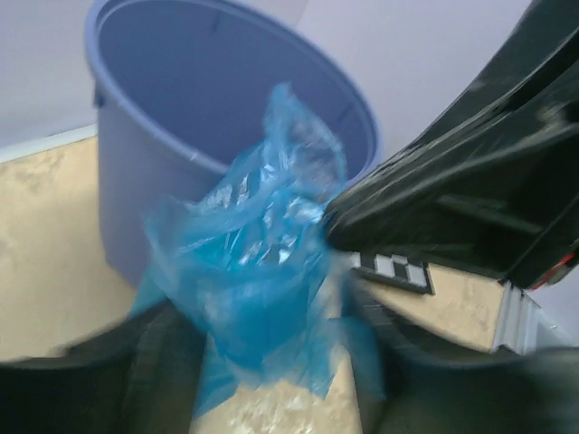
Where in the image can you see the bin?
(182, 136)

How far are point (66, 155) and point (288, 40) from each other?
0.34 m

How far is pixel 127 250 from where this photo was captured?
345 millimetres

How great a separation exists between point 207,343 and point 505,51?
146 millimetres

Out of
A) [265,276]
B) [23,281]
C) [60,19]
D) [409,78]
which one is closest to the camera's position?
[265,276]

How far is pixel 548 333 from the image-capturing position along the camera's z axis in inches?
29.57

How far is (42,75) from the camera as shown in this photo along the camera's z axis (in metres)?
0.43

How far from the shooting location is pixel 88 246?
0.42 m

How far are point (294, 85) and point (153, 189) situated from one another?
22.1 centimetres

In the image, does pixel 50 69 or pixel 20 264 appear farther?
pixel 50 69

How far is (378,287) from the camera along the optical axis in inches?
23.69

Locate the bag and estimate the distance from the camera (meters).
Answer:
[263, 262], 0.113 meters

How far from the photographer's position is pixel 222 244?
0.12 meters

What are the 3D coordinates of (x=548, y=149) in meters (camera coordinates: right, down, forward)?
(0.079, -0.022, 0.109)

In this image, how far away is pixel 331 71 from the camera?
372 millimetres

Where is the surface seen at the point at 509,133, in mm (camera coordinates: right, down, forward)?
(66, -27, 107)

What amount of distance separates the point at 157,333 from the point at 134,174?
0.625ft

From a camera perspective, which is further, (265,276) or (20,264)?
(20,264)

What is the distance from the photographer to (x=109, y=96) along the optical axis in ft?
0.68
